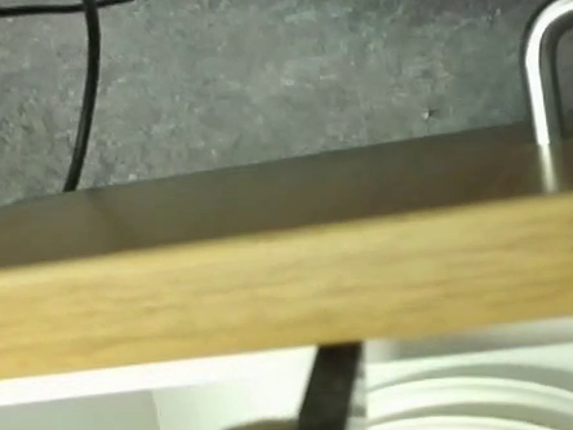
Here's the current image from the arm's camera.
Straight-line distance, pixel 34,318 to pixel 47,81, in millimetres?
The distance separating pixel 34,318 and pixel 47,81 is roughly 1002 mm.
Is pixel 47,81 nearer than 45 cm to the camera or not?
No.
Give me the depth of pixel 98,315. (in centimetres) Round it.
The distance between the lens and pixel 98,315 is 15 cm.
